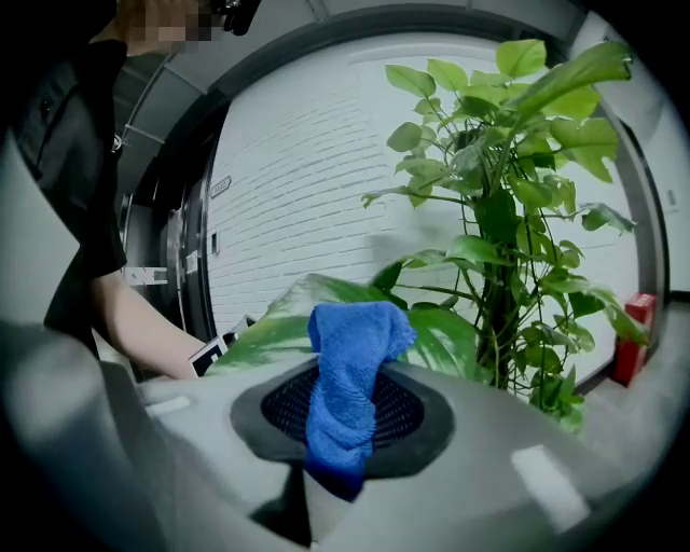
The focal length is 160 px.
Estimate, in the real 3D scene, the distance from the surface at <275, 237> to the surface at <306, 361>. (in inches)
34.6
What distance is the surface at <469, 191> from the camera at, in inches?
6.8
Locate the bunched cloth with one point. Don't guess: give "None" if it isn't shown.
<350, 377>
